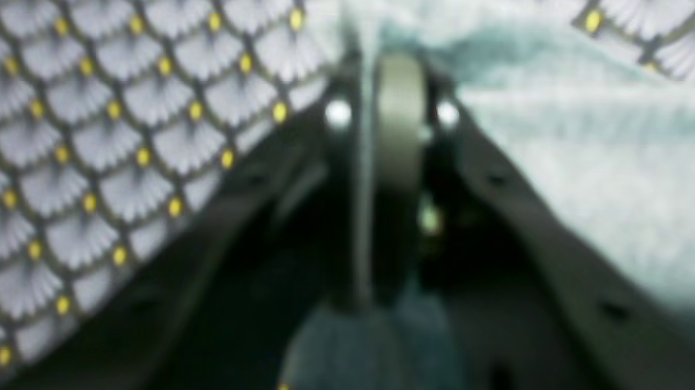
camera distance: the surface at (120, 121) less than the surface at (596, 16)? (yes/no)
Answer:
no
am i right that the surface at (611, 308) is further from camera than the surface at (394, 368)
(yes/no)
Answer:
no
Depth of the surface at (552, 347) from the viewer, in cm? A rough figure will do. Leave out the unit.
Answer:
7
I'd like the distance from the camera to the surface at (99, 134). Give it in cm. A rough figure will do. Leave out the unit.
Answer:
24
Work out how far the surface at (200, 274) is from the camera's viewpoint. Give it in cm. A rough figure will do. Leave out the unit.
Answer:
7
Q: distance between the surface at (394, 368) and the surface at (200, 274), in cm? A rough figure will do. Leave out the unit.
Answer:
12
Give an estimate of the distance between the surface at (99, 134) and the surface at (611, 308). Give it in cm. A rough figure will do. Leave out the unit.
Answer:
23
